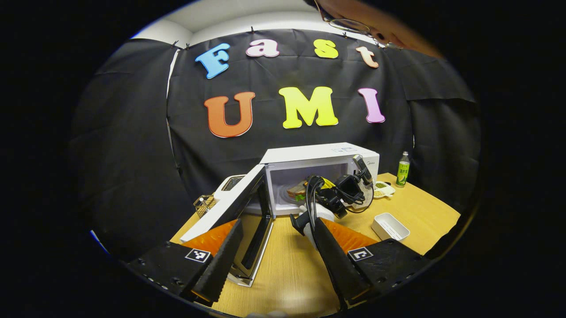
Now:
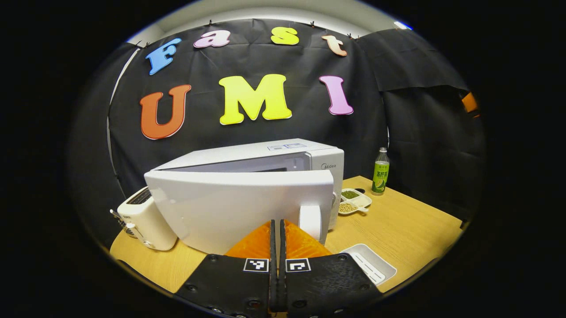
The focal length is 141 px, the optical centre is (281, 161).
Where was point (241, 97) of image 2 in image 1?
[299, 106]
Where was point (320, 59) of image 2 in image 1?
[357, 72]
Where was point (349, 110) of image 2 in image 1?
[382, 119]
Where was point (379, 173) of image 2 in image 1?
[402, 170]
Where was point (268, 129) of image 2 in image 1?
[319, 133]
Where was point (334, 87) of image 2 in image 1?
[370, 99]
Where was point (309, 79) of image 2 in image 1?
[350, 91]
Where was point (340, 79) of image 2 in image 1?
[375, 91]
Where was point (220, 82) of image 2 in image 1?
[280, 92]
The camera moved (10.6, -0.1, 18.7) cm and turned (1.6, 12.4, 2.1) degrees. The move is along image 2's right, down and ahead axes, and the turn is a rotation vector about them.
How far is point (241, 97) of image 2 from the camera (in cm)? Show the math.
In image 1: (299, 106)
Lens distortion: too large to triangulate
Estimated depth ≈ 56.9 cm
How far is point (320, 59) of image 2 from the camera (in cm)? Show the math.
In image 1: (357, 72)
Lens distortion: too large to triangulate
Estimated depth ≈ 62.0 cm
